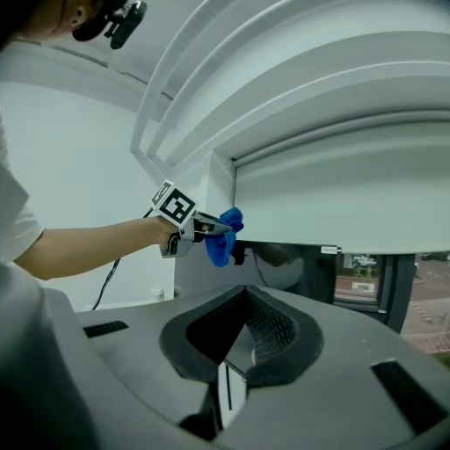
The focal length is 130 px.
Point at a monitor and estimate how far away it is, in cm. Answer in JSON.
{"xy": [301, 264], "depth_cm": 20.8}
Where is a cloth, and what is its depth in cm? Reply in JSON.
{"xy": [223, 239], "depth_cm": 33.1}
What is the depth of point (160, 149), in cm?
126.0
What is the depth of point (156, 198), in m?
0.24
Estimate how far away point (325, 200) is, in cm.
53.6
